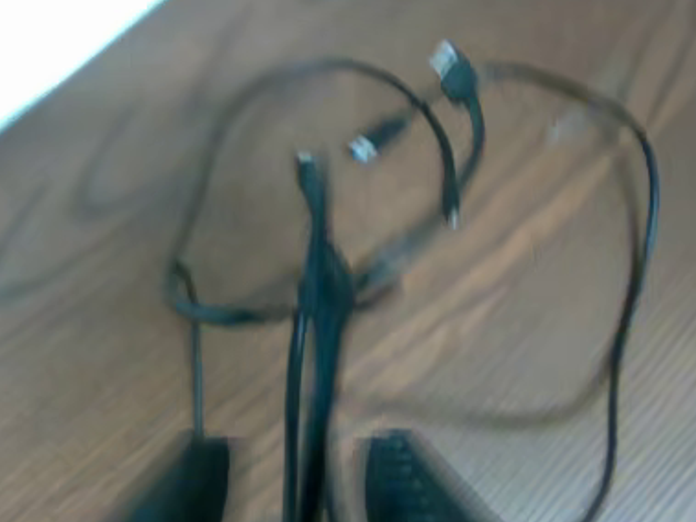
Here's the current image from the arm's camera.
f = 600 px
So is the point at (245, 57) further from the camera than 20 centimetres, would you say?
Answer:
yes
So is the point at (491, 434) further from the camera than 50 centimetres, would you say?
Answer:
no
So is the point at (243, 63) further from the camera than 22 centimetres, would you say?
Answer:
yes
